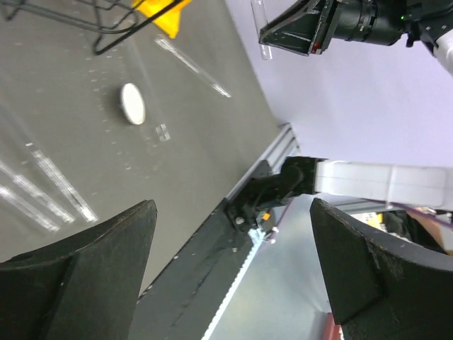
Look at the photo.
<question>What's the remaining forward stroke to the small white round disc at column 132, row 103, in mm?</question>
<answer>212 millimetres.</answer>
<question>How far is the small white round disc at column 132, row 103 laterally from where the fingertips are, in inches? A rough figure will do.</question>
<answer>Left 5 inches.</answer>
